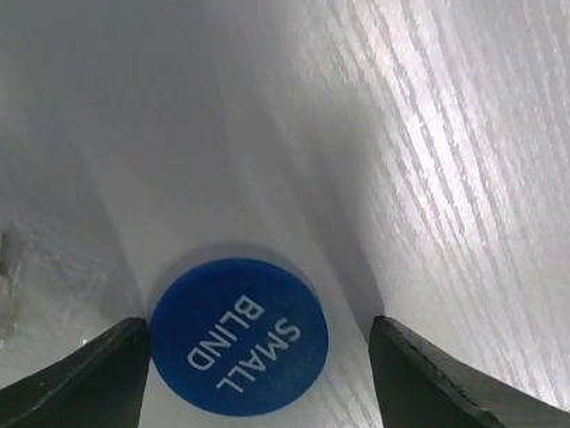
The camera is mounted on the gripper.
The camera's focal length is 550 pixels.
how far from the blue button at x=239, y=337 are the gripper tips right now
0.005 metres from the fingertips.
